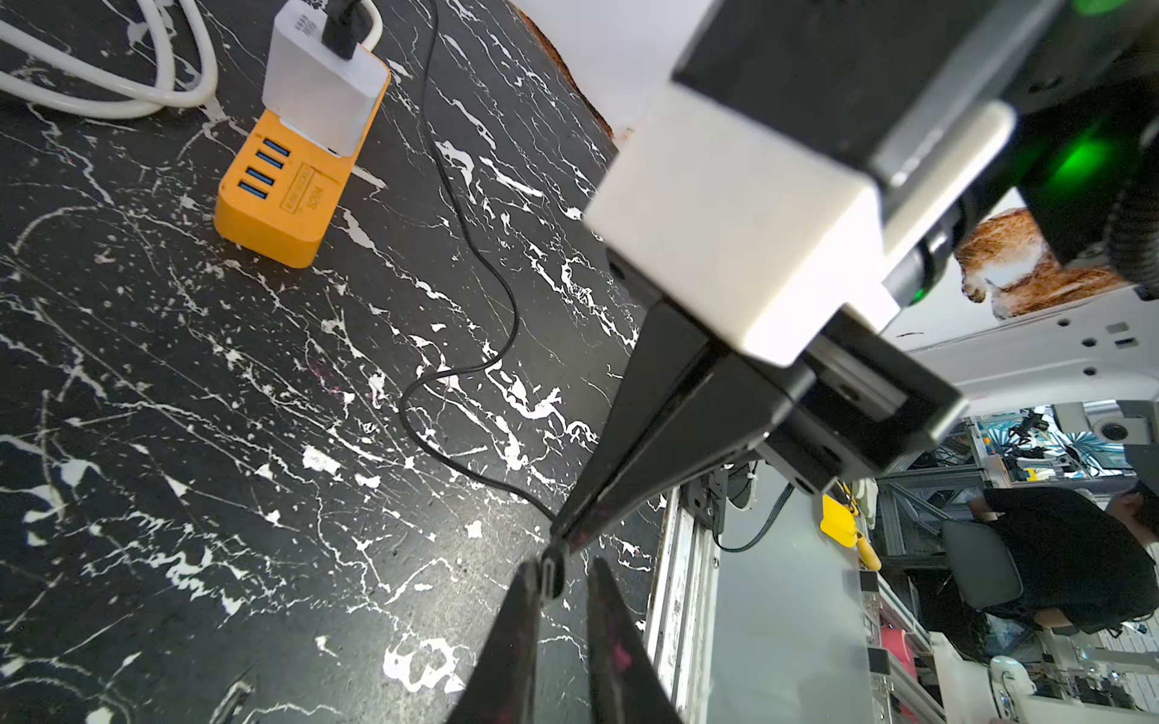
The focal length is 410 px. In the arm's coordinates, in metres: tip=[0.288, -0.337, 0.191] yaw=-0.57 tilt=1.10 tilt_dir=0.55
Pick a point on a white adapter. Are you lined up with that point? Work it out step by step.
White adapter: pixel (320, 92)
Where the gripper would land if lowered straight down: (346, 574)
Error right in the image: about -0.081 m
Error up in the image: about 0.219 m
Image right, in the arm's axes = (cos(yaw), sin(yaw)) = (cos(-0.57), sin(-0.57)) = (0.842, -0.540)
Image up, in the arm's axes = (-sin(yaw), cos(yaw)) = (0.540, 0.842)
Move = error right * image right + error up * image up = -0.081 * (0.842, -0.540) + 0.219 * (0.540, 0.842) = (0.050, 0.228) m
Goal = tip + move = (0.288, -0.337) + (0.050, 0.228) = (0.338, -0.109) m
Length of the move = sqrt(0.050^2 + 0.228^2) = 0.233 m
Lined up (within 0.02 m)? 0.233 >= 0.02, so no
